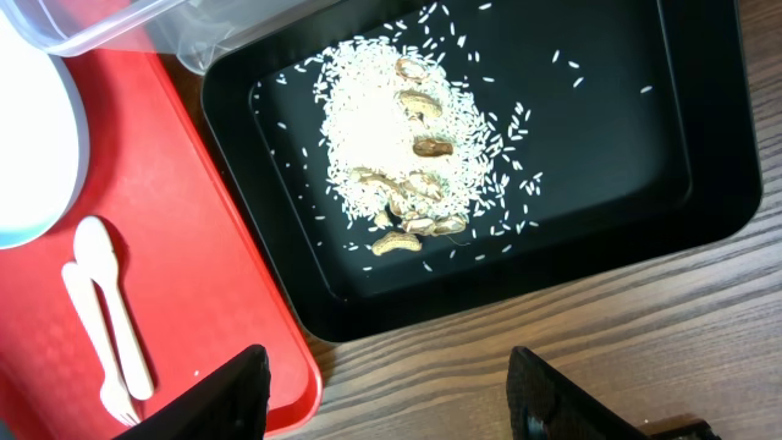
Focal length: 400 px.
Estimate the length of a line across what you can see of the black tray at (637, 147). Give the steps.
Actual span ~ 26.9 cm
Opposite edges: (240, 199), (743, 62)
Span in pixels = sqrt((743 - 240)**2 + (199 - 62)**2) = 521 px
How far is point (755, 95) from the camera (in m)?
0.23
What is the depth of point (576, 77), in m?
0.23
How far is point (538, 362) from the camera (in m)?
0.08
